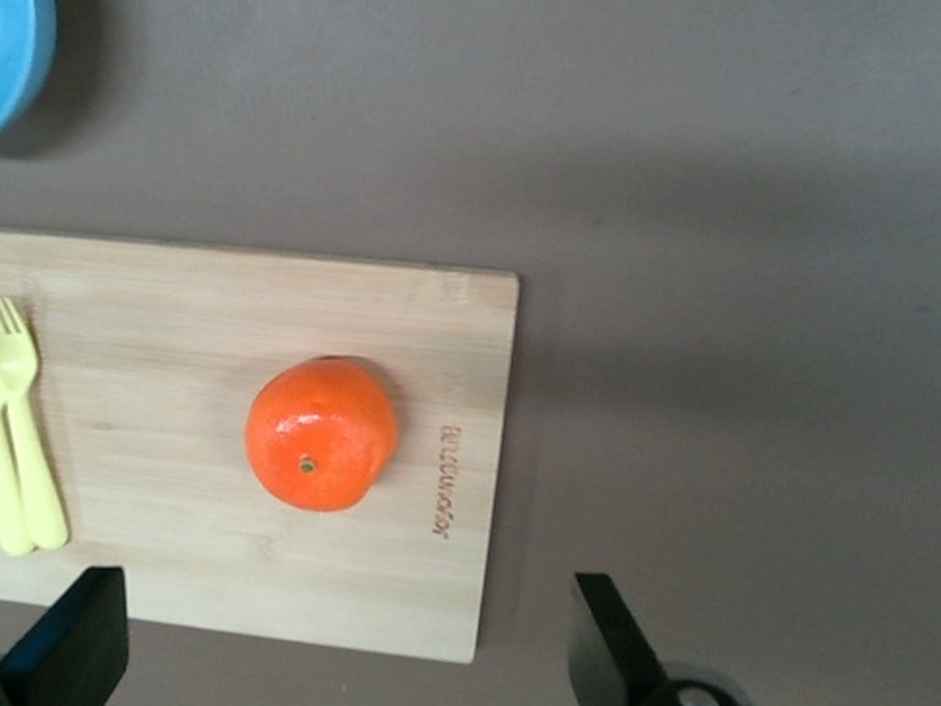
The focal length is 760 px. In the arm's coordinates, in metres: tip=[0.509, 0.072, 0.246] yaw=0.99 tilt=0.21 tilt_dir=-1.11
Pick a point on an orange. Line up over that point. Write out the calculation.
Orange: at (323, 434)
Going straight down, the gripper lands at: (425, 326)
Offset right in the picture ~ -0.044 m
Offset up in the picture ~ -0.039 m
Picture right, in the arm's axes = (cos(yaw), sin(yaw)) = (cos(0.99), sin(0.99)) = (0.549, 0.836)
Picture up, in the arm's axes = (-sin(yaw), cos(yaw)) = (-0.836, 0.549)
Move = offset right * picture right + offset up * picture up = -0.044 * (0.549, 0.836) + (-0.039) * (-0.836, 0.549) = (0.008, -0.058) m
Goal = tip + move = (0.509, 0.072) + (0.008, -0.058) = (0.517, 0.014) m
Distance to move = sqrt(0.008**2 + (-0.058)**2) = 0.059 m
Lined up before moving (within 0.02 m)? 0.059 >= 0.02, so no
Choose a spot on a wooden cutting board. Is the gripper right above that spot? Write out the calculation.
Wooden cutting board: at (158, 535)
Going straight down, the gripper lands at: (425, 326)
Offset right in the picture ~ -0.162 m
Offset up in the picture ~ -0.133 m
Picture right, in the arm's axes = (cos(yaw), sin(yaw)) = (cos(0.99), sin(0.99)) = (0.549, 0.836)
Picture up, in the arm's axes = (-sin(yaw), cos(yaw)) = (-0.836, 0.549)
Move = offset right * picture right + offset up * picture up = -0.162 * (0.549, 0.836) + (-0.133) * (-0.836, 0.549) = (0.022, -0.208) m
Goal = tip + move = (0.509, 0.072) + (0.022, -0.208) = (0.531, -0.136) m
Distance to move = sqrt(0.022**2 + (-0.208)**2) = 0.209 m
Lined up (within 0.02 m)? 0.209 >= 0.02, so no
